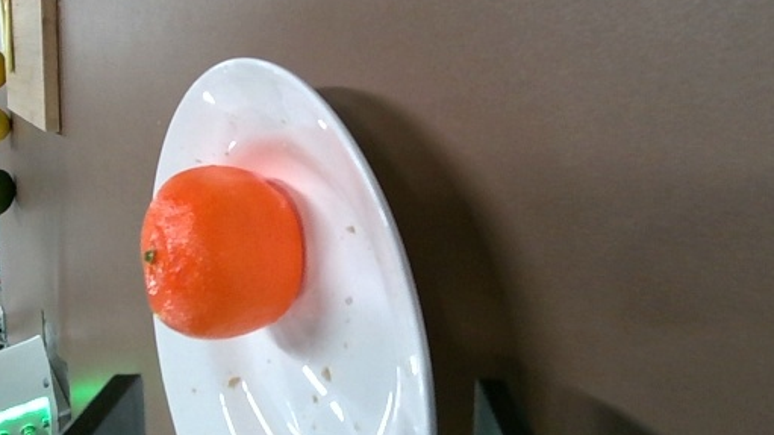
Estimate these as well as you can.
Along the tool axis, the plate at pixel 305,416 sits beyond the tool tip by 4 inches.
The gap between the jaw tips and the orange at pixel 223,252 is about 3 inches.
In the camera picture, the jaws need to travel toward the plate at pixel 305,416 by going down.
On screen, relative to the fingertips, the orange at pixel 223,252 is higher.
